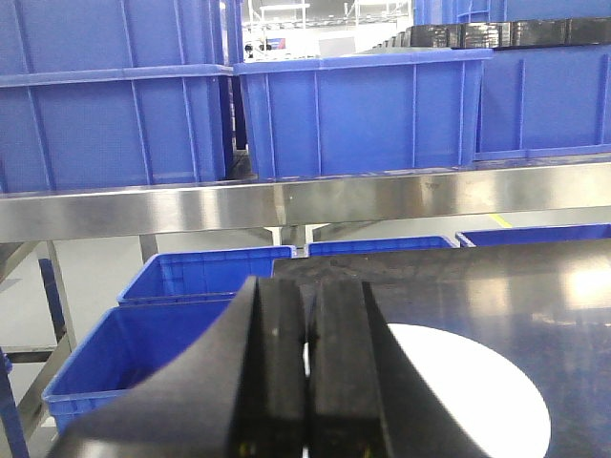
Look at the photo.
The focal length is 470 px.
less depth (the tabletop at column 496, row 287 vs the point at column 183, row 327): tabletop at column 496, row 287
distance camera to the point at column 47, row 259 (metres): 1.590
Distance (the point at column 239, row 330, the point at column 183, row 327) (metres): 1.209
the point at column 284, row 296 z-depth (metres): 0.108
